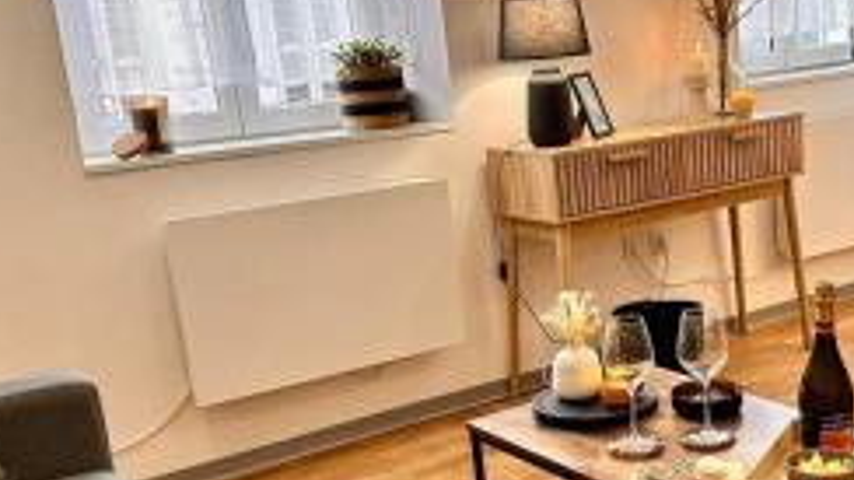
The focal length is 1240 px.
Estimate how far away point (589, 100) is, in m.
3.908
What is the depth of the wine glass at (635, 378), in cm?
224.4
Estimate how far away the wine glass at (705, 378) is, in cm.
214.5
